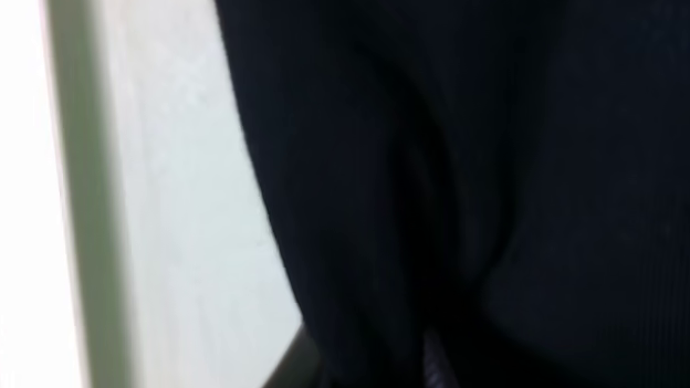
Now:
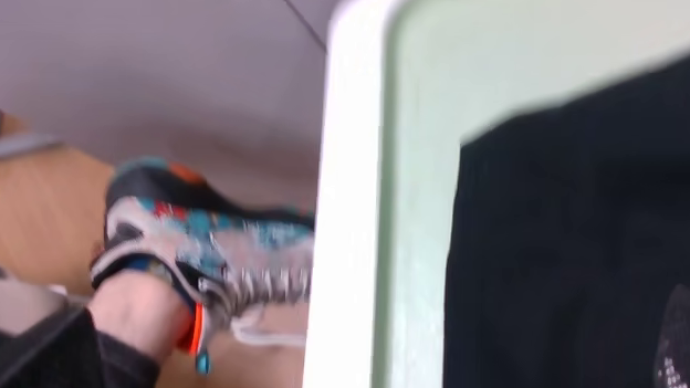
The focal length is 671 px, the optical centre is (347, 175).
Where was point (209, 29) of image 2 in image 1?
out of view
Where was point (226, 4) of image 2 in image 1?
out of view
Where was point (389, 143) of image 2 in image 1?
out of view
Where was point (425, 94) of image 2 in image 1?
out of view
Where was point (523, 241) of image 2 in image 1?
out of view
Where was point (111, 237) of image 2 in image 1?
out of view
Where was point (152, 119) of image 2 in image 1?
out of view
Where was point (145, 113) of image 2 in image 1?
out of view
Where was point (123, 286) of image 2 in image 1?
out of view
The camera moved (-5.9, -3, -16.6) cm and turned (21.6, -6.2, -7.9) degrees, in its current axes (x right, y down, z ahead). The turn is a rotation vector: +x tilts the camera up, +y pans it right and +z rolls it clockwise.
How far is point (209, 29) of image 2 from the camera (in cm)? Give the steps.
In image 1: out of view, so can't triangulate
Estimated depth ≈ 50.2 cm
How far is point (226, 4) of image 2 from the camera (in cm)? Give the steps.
In image 1: out of view, so can't triangulate
Estimated depth ≈ 46.9 cm
